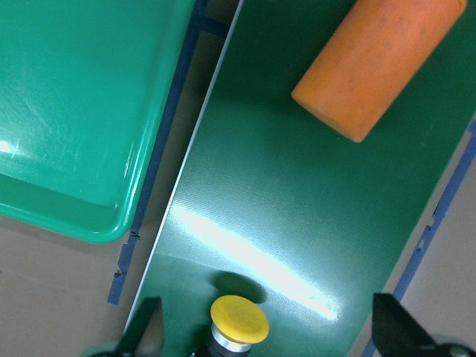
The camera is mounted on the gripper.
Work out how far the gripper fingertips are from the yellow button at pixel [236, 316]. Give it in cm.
~6.7 cm
